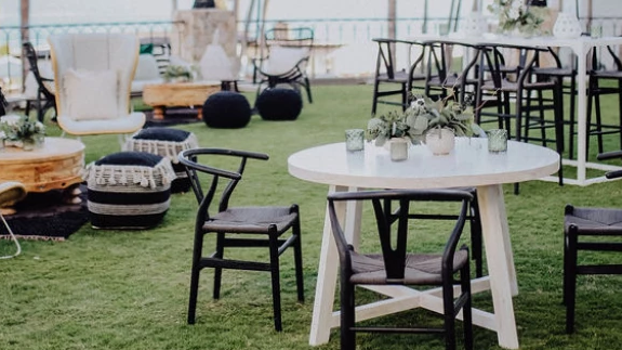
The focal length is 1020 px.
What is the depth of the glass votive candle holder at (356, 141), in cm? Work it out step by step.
Opposite edges: (354, 128), (354, 152)
Physical span: about 10.0 cm
Span in the image = 152 - 128 = 24 px
Distance from the camera = focal length * physical span / span in the image = 1020 * 10.0 / 24 = 425.0 cm
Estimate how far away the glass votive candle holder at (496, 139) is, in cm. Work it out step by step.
Opposite edges: (498, 128), (498, 153)
Physical span: about 10.2 cm
Span in the image = 153 - 128 = 25 px
Distance from the camera = focal length * physical span / span in the image = 1020 * 10.2 / 25 = 416.2 cm
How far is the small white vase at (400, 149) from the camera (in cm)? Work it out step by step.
Opposite edges: (398, 137), (398, 161)
Physical span: about 9.8 cm
Span in the image = 161 - 137 = 24 px
Distance from the camera = focal length * physical span / span in the image = 1020 * 9.8 / 24 = 416.5 cm
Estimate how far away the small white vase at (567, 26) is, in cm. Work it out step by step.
Opposite edges: (552, 29), (582, 29)
Physical span: about 21.9 cm
Span in the image = 582 - 552 = 30 px
Distance from the camera = focal length * physical span / span in the image = 1020 * 21.9 / 30 = 744.6 cm
